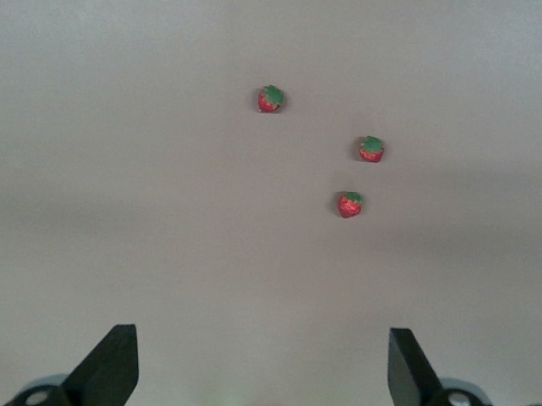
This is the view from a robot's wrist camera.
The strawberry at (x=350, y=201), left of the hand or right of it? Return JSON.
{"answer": "right"}
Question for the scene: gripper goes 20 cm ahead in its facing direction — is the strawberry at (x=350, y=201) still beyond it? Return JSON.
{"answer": true}
